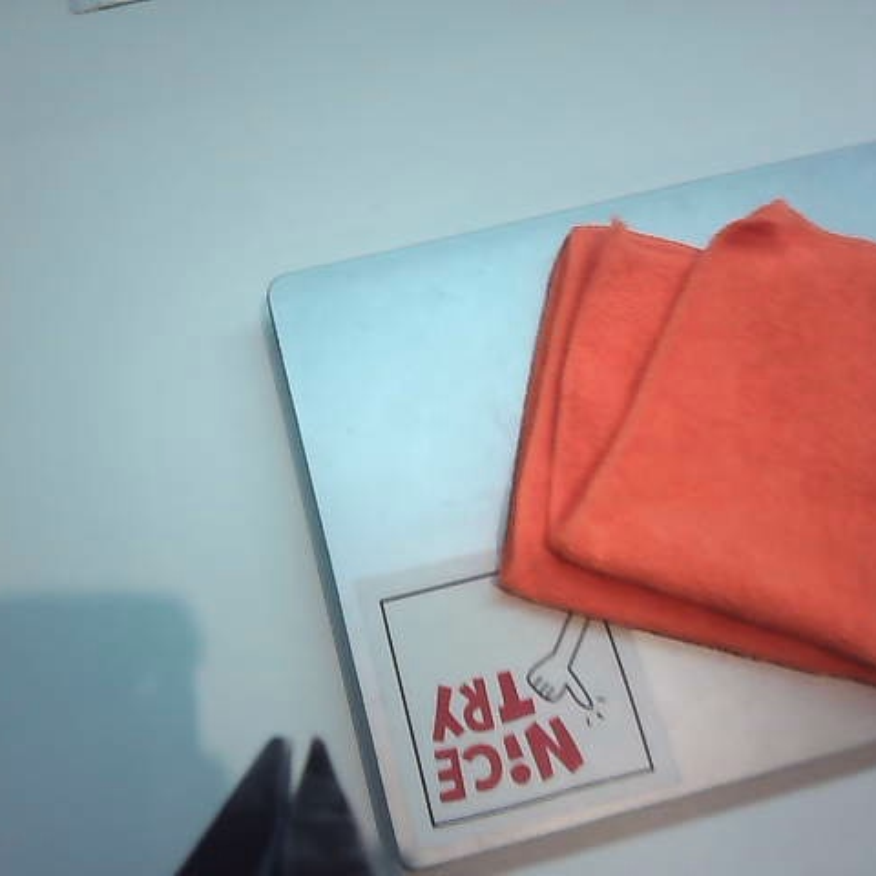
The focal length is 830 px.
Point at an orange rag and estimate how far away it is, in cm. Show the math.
Position in the image: (732, 460)
Opposite edges: (717, 646), (794, 213)
Size in the image = √((794 - 717)² + (646 - 213)²) = 440 px
Real size ≈ 16.8 cm
Distance from the camera = focal length × real size / size in the image = 830 × 16.8 / 440 = 31.7 cm
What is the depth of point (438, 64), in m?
0.399
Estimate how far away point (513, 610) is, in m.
0.295
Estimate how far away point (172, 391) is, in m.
0.345
